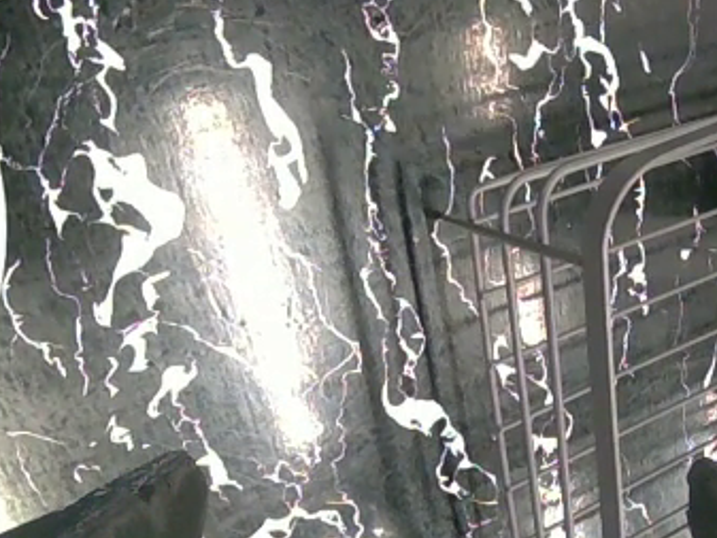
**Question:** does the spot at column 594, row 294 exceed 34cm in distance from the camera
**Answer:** nope

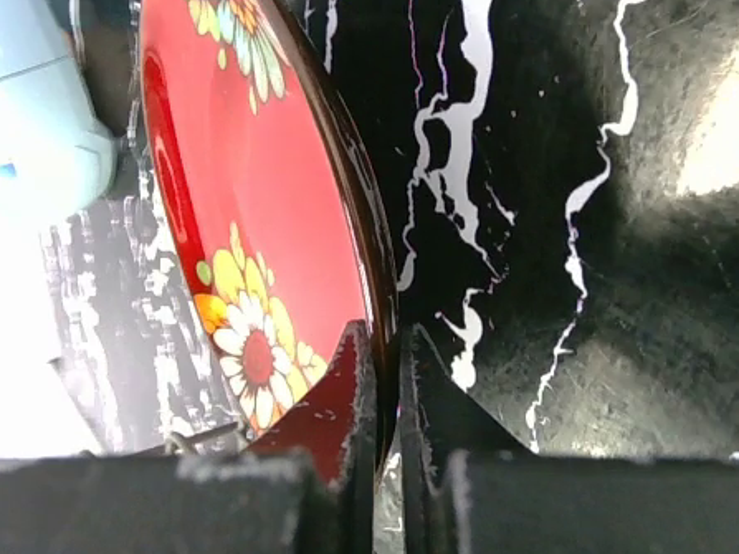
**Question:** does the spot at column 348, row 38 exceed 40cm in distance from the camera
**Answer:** nope

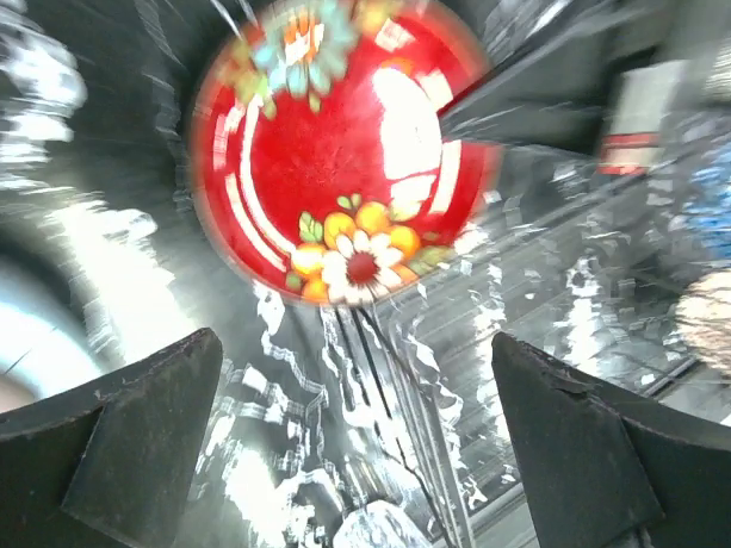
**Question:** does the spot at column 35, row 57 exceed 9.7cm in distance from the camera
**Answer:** yep

